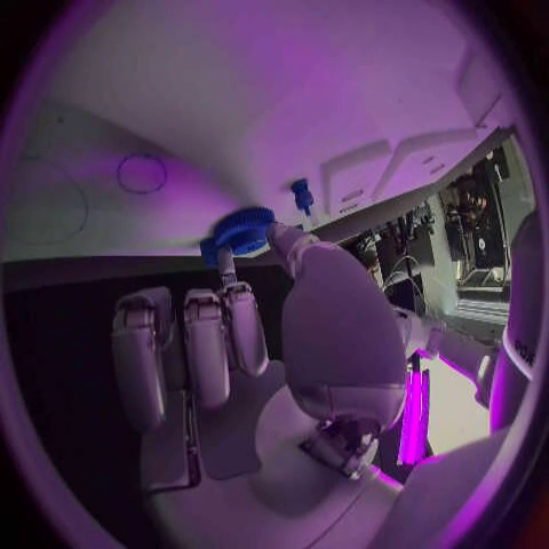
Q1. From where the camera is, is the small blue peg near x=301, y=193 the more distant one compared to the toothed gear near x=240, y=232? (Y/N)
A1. N.

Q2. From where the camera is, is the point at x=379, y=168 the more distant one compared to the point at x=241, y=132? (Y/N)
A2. Y.

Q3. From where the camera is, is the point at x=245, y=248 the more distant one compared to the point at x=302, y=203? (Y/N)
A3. Y.

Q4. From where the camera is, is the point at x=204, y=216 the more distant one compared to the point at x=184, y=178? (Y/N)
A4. Y.

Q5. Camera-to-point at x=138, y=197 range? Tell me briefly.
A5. Close to 5.9 cm.

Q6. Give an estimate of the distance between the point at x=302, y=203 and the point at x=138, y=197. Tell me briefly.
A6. Somewhere around 10.5 cm.

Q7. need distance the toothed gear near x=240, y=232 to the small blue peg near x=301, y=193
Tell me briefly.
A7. About 6.0 cm, straight-line.

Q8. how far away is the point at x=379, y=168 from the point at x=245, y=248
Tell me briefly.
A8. Around 13.4 cm.

